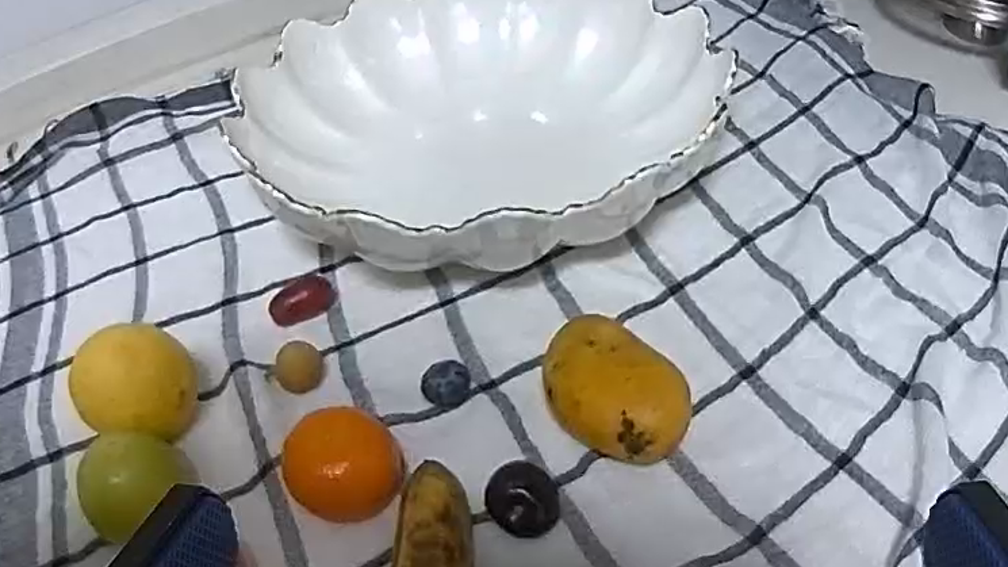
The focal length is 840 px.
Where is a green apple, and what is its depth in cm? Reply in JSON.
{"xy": [131, 482], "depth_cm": 27.9}
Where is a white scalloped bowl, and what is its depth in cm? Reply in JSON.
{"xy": [480, 114], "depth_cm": 53.3}
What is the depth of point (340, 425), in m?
0.303
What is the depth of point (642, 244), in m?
0.435
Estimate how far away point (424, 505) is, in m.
0.287
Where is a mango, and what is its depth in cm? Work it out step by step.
Location: (616, 387)
Edges: (578, 442), (649, 344)
Size in the image = √((649 - 578)² + (442 - 344)²) = 121 px
True size ≈ 4.7 cm
Depth = focal length · true size / size in the image = 840 · 4.7 / 121 = 32.6 cm
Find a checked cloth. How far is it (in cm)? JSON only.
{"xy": [839, 290], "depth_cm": 40.0}
